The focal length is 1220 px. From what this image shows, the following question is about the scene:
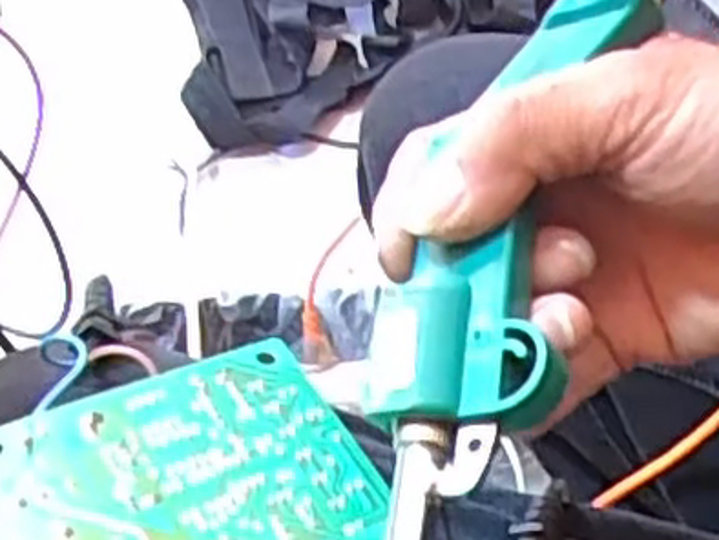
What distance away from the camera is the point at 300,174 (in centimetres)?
101.0

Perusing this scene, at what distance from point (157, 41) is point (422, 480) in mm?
860

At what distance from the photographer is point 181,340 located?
0.87 meters

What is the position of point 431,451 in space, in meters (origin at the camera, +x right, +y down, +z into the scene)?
(0.017, 0.042, 0.277)

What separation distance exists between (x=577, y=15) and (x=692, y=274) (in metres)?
0.07

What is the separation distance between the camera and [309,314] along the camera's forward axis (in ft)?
2.73

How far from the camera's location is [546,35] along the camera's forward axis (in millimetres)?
314

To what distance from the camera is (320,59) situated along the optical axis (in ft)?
3.35

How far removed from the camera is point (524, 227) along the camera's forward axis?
0.30 m

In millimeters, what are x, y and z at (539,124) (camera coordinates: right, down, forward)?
(42, -34, 284)

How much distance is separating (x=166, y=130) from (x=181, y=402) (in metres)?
0.69

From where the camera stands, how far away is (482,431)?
10.77 inches

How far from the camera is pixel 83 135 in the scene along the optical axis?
0.98 meters

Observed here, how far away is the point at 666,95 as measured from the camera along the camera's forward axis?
0.28 m

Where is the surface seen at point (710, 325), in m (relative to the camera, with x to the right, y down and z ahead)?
(0.093, 0.015, 0.313)

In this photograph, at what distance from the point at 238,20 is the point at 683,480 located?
0.65 metres

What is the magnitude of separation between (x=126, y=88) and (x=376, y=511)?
0.75m
